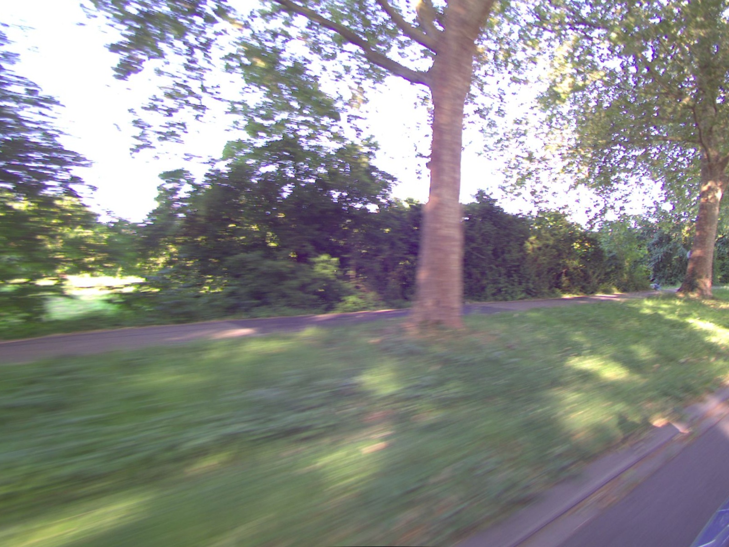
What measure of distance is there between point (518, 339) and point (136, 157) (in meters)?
12.5

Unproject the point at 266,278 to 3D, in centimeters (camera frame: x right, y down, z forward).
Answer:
(-271, 13, 1273)

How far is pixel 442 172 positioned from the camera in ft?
26.9

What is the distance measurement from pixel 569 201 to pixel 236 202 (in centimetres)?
1583

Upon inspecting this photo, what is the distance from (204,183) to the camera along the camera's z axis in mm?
14398

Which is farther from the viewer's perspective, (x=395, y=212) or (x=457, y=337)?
(x=395, y=212)

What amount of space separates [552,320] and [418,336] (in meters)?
4.06

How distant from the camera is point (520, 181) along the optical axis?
20.4m

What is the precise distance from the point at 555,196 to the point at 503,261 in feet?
14.0

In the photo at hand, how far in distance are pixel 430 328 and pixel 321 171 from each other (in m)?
8.56

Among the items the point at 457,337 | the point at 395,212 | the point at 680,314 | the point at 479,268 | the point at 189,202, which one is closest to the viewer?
the point at 457,337

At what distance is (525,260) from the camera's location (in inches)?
783

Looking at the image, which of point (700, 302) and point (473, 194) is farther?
point (473, 194)

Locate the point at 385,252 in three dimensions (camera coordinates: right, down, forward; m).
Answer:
(0.69, -0.66, 14.88)

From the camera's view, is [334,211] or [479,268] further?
[479,268]

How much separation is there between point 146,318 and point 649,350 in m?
9.63

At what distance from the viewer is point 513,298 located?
17.9 m

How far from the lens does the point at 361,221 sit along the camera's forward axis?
15.1 metres

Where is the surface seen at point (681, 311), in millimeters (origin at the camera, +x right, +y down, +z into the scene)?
(8998, 1027, 12468)

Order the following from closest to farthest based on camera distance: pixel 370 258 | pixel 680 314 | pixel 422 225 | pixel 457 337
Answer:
pixel 457 337, pixel 422 225, pixel 680 314, pixel 370 258

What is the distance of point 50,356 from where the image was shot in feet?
19.6

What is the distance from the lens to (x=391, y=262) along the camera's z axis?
51.2 feet

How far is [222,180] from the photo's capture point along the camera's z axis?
41.5ft
